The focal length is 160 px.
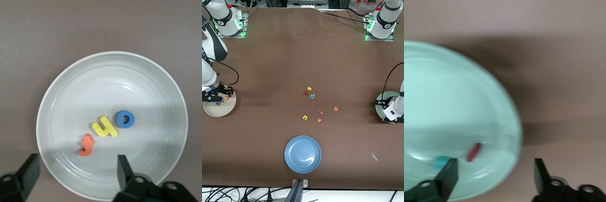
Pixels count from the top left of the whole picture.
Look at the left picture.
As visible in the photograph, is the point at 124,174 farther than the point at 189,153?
No

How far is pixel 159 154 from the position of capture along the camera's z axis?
23.9 centimetres

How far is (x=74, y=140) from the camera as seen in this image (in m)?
0.224

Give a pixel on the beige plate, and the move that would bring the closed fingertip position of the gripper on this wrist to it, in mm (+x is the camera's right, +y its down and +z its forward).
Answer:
(59, 97), offset (-32, -66, 46)

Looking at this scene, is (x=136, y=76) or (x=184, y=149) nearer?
(x=136, y=76)

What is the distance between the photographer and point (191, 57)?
0.242m

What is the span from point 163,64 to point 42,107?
17.6 centimetres

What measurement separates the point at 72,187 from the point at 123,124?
0.110 m

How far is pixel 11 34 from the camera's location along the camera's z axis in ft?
0.665

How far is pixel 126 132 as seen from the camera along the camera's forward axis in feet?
0.773

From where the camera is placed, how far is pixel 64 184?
0.212 meters

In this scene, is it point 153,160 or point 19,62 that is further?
point 153,160

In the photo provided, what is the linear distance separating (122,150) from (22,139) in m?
0.143

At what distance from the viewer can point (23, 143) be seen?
0.722ft

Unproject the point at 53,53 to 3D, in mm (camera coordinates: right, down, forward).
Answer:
(-63, -63, 213)

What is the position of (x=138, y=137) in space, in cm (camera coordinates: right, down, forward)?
(5.3, 5.2, 23.9)

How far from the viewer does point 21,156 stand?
0.221m

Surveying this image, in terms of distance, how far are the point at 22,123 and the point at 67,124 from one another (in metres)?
0.062
